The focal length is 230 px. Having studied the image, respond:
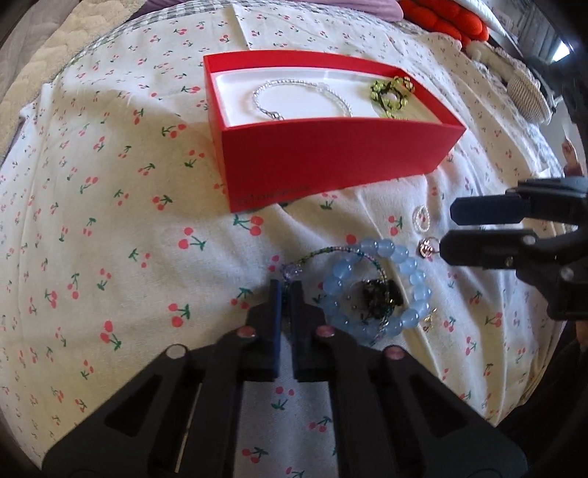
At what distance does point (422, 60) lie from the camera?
0.286 metres

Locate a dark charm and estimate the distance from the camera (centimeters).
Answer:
(378, 294), 11.6 centimeters

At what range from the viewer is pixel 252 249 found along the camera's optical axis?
0.392 feet

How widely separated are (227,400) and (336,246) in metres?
0.101

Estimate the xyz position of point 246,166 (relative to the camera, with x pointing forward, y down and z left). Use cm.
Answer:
(9.5, -2.9, 1.6)

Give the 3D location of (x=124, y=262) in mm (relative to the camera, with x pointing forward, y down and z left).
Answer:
(105, 17, 91)

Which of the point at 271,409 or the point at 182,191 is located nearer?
the point at 271,409

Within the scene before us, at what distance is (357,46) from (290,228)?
12.89 inches

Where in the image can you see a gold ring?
[426,248]

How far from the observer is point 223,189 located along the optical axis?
13.0cm

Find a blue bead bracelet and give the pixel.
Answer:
[402, 253]

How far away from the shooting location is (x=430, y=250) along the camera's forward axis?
140 millimetres

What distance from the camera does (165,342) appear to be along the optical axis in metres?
0.094

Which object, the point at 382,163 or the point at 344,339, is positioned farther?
the point at 382,163

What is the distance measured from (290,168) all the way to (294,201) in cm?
3.1

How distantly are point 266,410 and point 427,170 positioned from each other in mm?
207

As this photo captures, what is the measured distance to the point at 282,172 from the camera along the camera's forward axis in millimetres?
108

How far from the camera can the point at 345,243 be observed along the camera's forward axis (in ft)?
0.428

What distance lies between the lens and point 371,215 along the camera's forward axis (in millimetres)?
137

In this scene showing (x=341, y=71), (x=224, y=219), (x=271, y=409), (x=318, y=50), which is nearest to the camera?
(x=271, y=409)

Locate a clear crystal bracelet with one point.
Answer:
[301, 96]

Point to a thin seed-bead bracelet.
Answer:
[323, 252]

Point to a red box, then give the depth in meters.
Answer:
(330, 157), 0.109 meters
